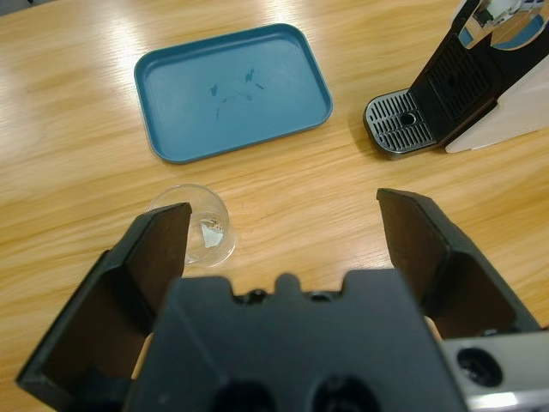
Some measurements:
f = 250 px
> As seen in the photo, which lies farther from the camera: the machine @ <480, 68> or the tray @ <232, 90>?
tray
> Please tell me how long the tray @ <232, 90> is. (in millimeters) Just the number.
242
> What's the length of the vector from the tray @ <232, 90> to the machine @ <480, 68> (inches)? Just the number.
10.9
